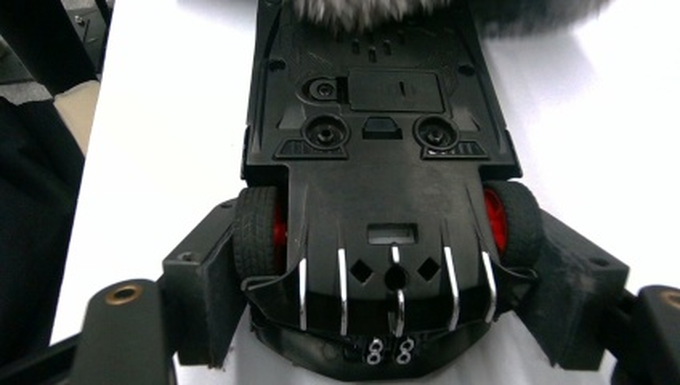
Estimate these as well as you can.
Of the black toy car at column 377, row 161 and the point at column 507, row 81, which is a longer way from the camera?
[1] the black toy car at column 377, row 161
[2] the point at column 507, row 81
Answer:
2
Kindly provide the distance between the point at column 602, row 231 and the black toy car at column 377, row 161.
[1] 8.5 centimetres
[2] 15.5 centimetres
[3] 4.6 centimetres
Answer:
1
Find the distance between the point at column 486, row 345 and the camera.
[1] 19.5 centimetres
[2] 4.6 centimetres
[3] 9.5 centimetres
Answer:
3
